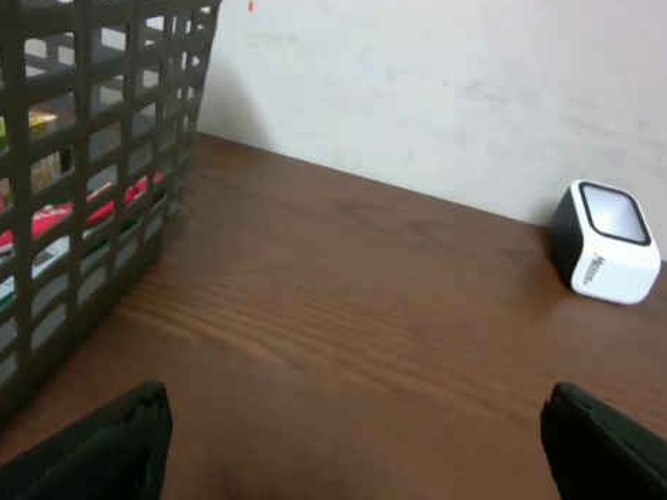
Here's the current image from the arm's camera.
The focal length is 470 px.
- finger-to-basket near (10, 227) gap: 15.8 cm
